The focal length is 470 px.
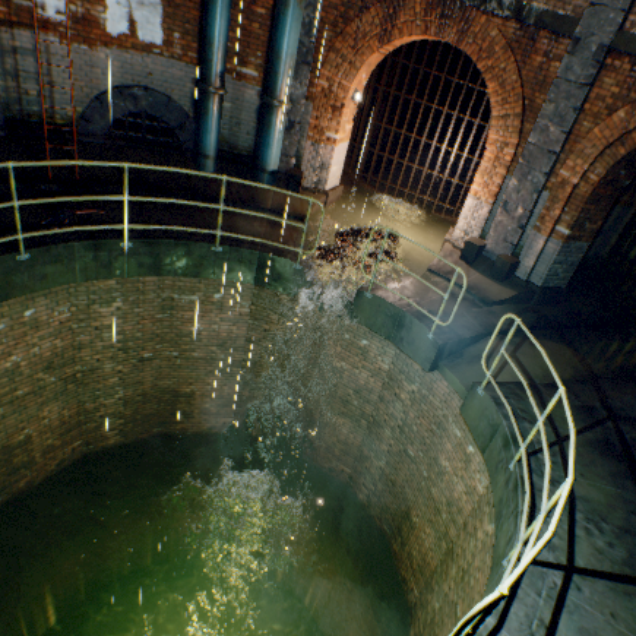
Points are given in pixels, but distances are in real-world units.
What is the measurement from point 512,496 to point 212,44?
9.48 meters

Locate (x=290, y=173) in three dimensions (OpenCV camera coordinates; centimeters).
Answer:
(-54, -321, 1093)

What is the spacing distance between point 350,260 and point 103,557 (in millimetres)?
10098

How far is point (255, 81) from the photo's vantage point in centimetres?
1052

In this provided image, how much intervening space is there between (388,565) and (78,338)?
7.64 m

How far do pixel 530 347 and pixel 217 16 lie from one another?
333 inches

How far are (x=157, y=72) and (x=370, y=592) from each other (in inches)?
476

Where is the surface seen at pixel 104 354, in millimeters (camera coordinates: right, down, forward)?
(-3933, 732, 9349)

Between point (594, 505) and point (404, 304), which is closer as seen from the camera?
point (594, 505)

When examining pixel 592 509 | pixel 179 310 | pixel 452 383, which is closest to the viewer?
pixel 592 509

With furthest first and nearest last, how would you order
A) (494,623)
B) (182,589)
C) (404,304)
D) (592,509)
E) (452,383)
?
1. (182,589)
2. (404,304)
3. (452,383)
4. (592,509)
5. (494,623)

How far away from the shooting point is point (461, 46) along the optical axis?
9.43 meters

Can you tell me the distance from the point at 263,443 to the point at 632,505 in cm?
833

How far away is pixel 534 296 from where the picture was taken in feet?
31.6

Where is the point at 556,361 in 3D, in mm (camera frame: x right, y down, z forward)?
(4463, 826, 8201)

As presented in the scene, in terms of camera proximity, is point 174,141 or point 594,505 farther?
point 174,141

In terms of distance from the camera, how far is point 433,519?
8126 millimetres

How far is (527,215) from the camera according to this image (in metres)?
9.36

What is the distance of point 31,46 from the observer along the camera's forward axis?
29.8ft

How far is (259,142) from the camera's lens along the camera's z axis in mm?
10774

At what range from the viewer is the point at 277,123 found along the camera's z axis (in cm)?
1046

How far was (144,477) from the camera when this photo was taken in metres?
11.8

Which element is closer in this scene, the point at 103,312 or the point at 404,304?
the point at 404,304
